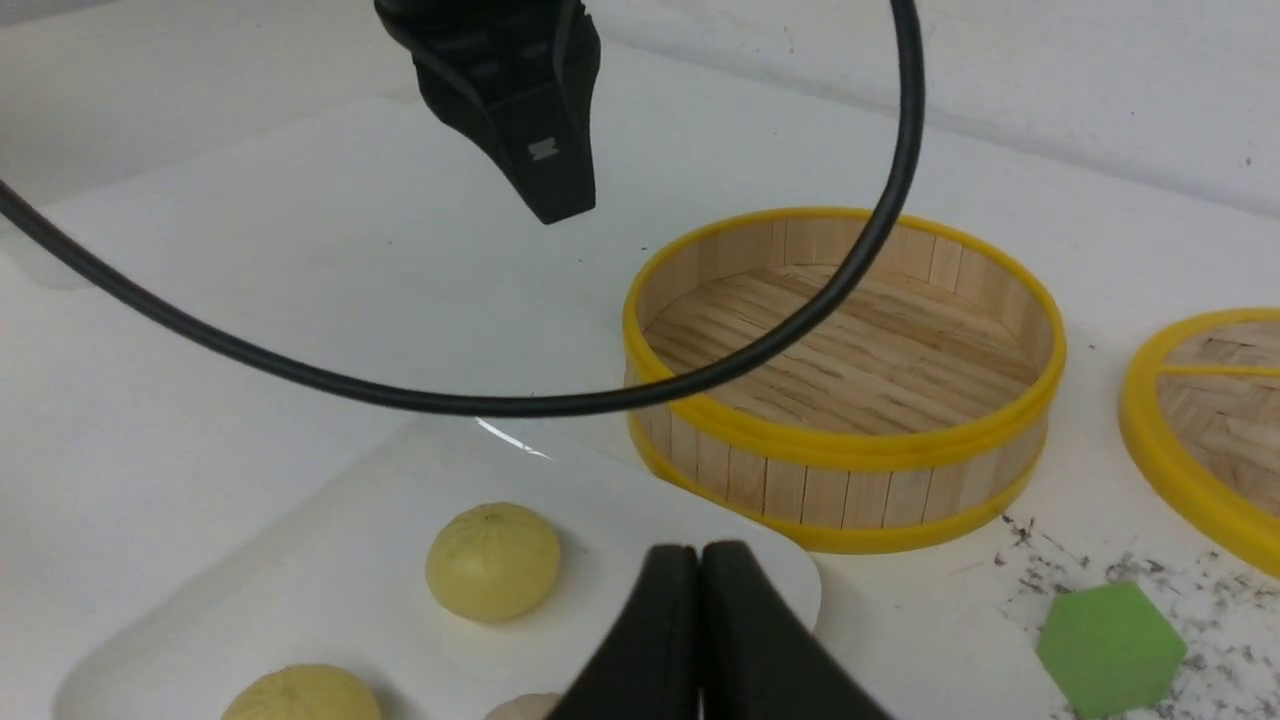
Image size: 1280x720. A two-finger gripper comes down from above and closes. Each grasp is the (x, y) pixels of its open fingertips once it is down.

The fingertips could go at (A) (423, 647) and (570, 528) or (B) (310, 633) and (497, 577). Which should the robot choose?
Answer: A

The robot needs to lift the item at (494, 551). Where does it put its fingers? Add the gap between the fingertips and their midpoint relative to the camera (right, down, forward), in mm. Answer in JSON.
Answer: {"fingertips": [[405, 609], [586, 560]], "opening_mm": 78, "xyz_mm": [-70, 90, 393]}

